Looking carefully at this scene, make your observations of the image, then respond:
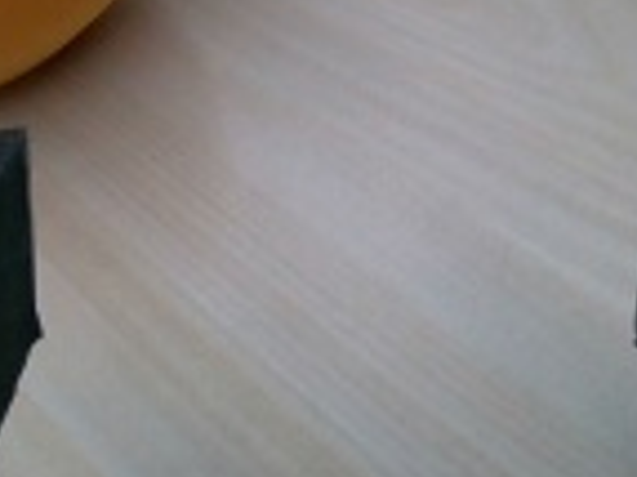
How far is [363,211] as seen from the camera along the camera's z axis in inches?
7.32

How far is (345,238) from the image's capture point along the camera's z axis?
183mm

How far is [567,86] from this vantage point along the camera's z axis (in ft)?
0.662

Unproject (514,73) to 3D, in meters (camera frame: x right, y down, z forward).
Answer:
(0.041, -0.035, 0.205)

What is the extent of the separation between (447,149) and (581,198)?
2.7 cm

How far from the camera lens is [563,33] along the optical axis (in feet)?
0.692

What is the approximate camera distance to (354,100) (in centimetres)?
20.2

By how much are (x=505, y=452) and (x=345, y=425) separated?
2.5 centimetres

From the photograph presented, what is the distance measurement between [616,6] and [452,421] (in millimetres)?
106

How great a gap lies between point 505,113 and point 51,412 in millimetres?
105

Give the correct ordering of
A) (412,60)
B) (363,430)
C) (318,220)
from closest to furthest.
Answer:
(363,430) < (318,220) < (412,60)

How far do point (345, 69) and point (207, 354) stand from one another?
72 millimetres

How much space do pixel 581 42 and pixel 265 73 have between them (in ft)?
0.224

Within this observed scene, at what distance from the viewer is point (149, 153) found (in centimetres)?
19.7

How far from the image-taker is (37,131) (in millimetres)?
202

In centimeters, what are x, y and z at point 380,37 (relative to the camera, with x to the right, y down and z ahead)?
(1.4, -4.5, 21.3)

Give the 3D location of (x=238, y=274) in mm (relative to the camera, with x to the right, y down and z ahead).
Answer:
(-15, 6, 179)

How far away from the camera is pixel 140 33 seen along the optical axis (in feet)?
0.714

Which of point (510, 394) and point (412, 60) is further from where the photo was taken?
point (412, 60)

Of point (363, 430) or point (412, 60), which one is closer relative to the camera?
point (363, 430)

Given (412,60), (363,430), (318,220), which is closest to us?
(363,430)

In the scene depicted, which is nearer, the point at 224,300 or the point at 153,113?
the point at 224,300

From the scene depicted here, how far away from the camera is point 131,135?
20.0cm
